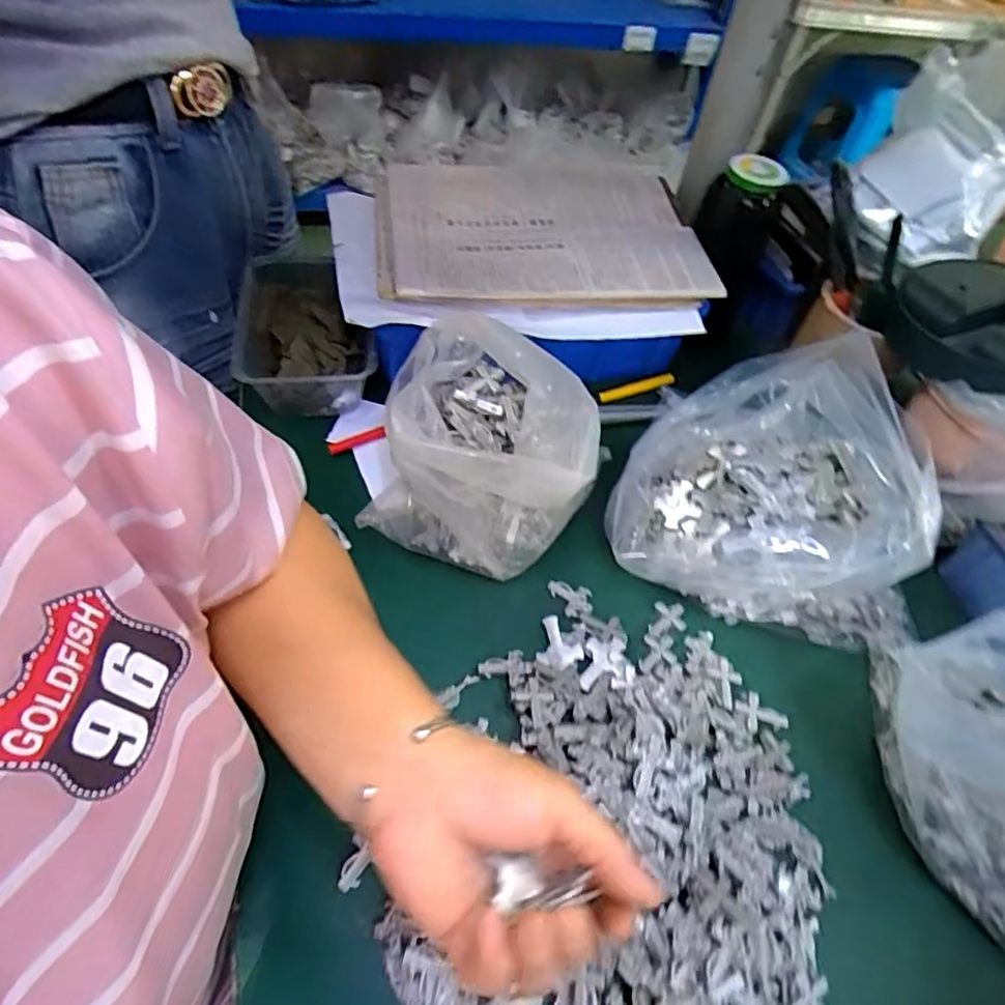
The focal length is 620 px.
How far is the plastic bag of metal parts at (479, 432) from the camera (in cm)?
43.9
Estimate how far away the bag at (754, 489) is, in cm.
43.6
